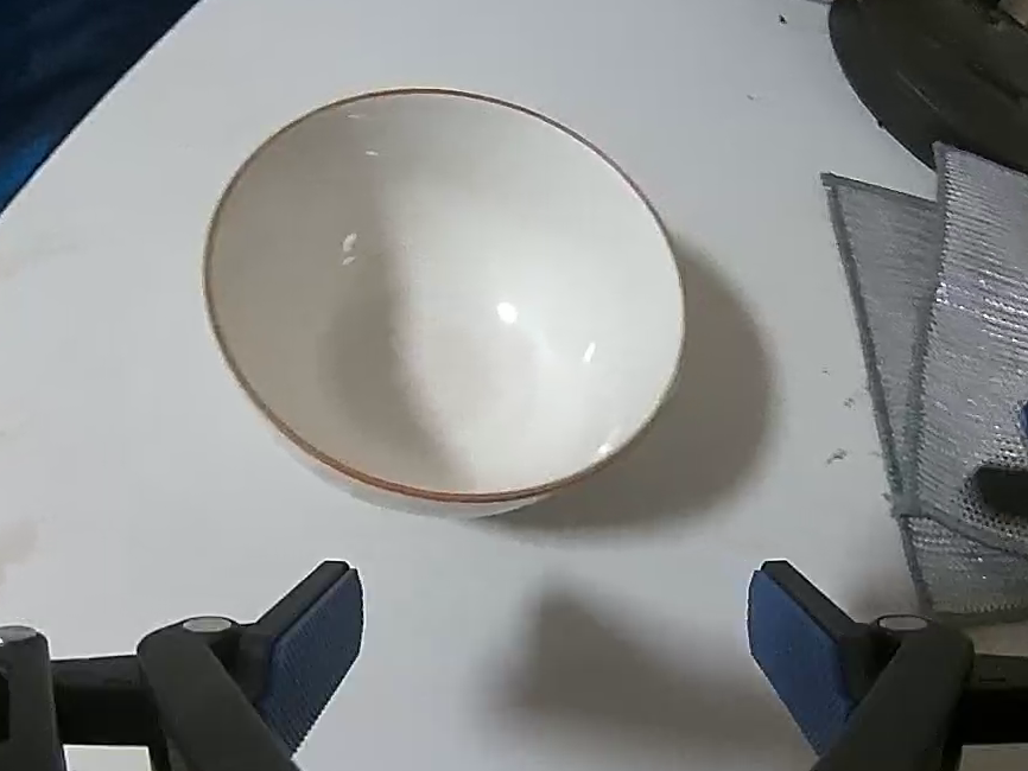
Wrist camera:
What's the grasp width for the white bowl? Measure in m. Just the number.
0.110
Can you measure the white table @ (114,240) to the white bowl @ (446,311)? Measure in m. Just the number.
0.107
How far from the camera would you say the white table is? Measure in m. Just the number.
0.249
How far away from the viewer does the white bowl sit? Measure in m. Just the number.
0.250
